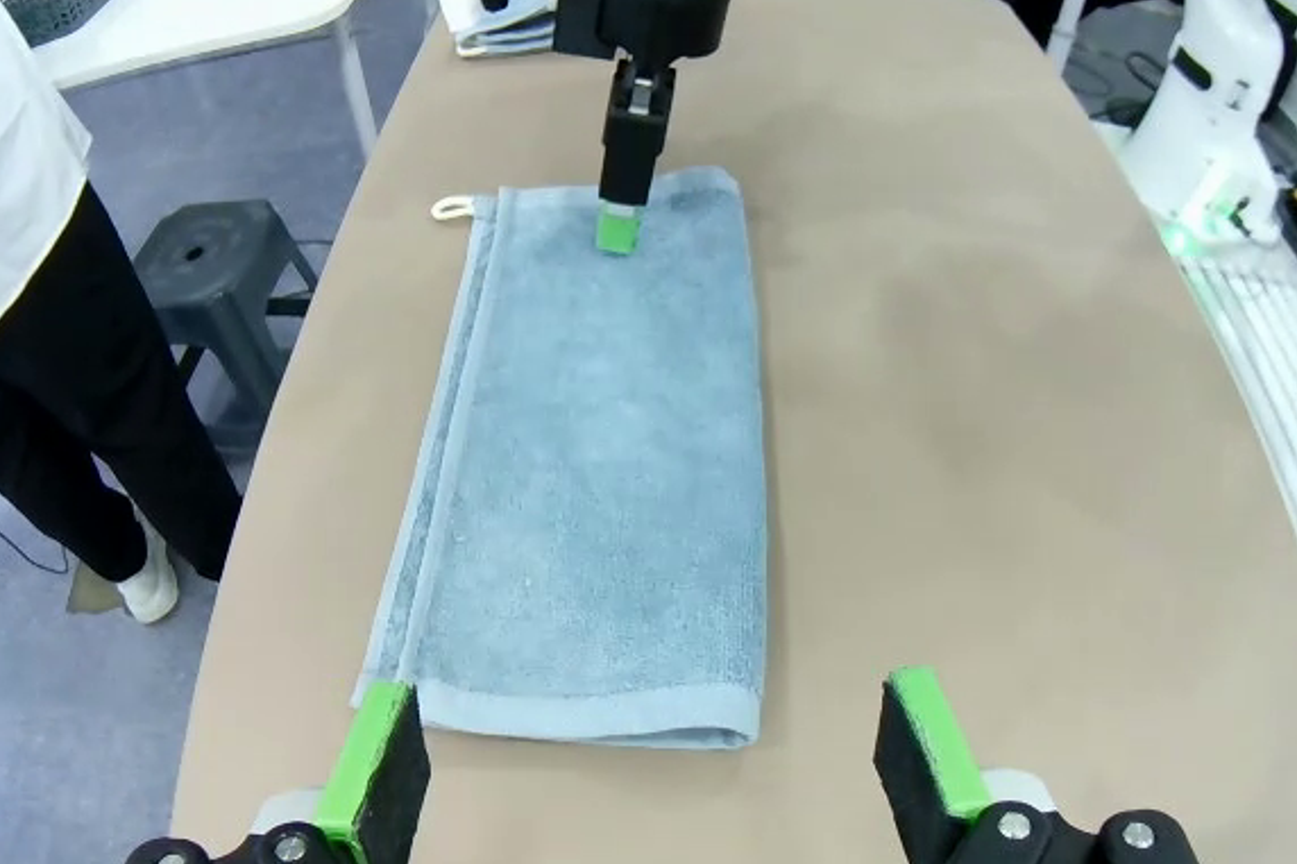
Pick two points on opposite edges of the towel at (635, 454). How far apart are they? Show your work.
True span ≈ 17.5 cm
Edges: (421, 439), (763, 463)
Span in pixels = √((763 - 421)² + (463 - 439)²) = 343 px
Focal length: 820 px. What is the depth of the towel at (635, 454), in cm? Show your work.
Distance = focal length × true span / span in pixels = 820 × 17.5 / 343 = 41.8 cm
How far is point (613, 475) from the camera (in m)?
0.403
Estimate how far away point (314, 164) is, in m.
2.021
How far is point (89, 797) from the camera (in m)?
1.098
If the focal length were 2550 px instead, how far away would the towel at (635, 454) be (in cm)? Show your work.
Distance = focal length × true span / span in pixels = 2550 × 17.5 / 343 = 130.1 cm
